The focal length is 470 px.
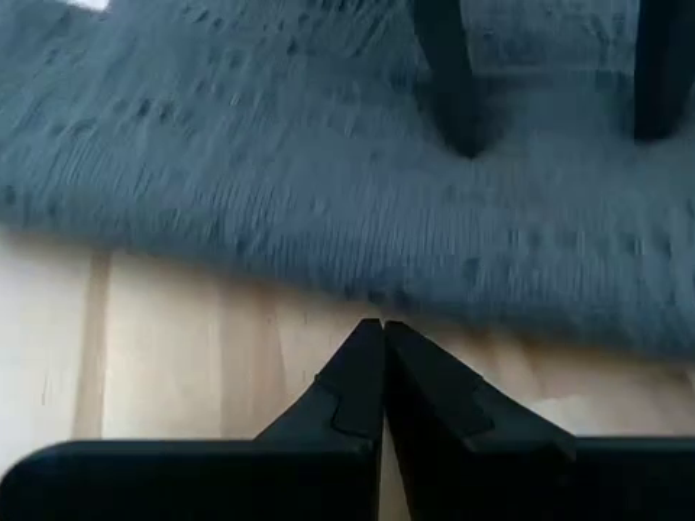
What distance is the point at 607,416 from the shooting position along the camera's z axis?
0.10 meters

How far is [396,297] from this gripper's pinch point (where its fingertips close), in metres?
0.01

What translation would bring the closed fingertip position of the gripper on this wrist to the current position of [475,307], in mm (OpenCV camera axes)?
(19, -8, -3)

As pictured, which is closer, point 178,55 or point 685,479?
point 685,479

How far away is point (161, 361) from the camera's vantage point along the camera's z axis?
117 mm

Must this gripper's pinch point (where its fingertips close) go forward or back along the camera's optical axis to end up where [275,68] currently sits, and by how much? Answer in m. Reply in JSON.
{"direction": "forward", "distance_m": 0.033}

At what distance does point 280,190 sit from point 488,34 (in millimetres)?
88

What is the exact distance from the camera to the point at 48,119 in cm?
12.3

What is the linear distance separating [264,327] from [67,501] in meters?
0.09

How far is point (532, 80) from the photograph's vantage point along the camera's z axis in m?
0.14

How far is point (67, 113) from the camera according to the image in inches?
4.92

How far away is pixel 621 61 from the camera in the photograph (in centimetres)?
13.6

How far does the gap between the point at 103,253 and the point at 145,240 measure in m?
0.03

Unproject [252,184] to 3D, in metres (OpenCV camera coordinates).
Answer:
(-0.024, -0.019, 0.120)

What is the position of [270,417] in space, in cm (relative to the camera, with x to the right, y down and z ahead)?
(-1.8, 3.6, 10.8)

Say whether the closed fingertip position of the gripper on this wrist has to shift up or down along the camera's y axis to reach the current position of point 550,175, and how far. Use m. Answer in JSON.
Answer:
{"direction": "up", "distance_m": 0.040}

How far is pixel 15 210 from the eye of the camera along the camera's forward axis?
0.371ft

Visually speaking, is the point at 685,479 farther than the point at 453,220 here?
No

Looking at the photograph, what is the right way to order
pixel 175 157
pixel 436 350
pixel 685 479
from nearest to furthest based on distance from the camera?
pixel 685 479 → pixel 436 350 → pixel 175 157

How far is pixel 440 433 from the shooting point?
0.07 metres

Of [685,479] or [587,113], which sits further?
[587,113]

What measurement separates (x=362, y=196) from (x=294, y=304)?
0.03 meters

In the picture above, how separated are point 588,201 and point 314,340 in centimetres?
7.5

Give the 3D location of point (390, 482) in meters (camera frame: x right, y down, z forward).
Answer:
(0.009, 0.047, 0.098)

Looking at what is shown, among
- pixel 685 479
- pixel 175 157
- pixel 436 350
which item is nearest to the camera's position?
pixel 685 479

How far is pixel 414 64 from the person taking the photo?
0.464ft

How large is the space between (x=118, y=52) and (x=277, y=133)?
2.21 inches
